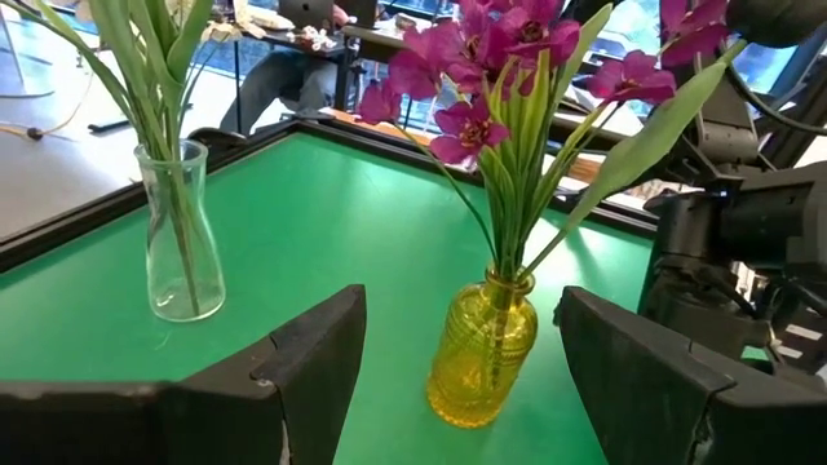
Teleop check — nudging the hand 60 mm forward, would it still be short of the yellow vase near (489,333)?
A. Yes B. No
A
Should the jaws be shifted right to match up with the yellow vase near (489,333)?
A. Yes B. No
A
